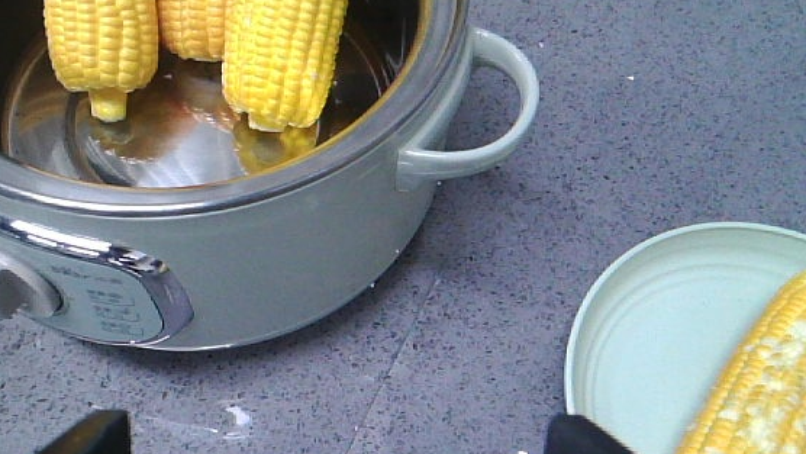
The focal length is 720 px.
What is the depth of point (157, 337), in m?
0.293
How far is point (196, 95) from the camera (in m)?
0.369
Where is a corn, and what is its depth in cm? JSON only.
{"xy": [287, 16], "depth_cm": 30.4}
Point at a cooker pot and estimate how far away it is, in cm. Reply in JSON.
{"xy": [151, 238], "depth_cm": 24.6}
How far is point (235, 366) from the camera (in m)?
0.352
